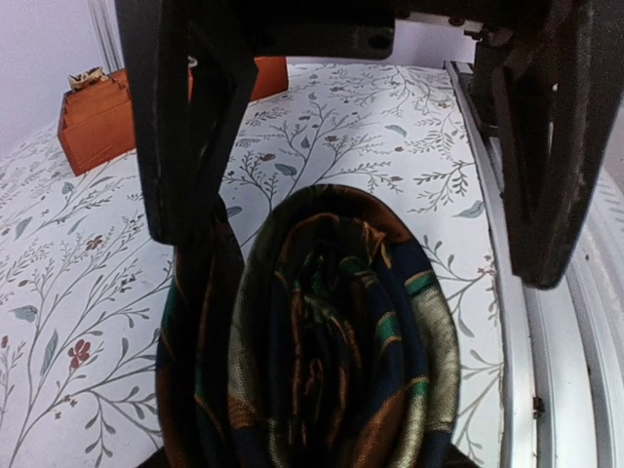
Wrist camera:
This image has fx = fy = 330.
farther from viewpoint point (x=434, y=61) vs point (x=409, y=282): point (x=434, y=61)
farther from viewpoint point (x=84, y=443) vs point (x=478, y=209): point (x=478, y=209)
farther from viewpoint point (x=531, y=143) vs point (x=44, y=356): point (x=44, y=356)
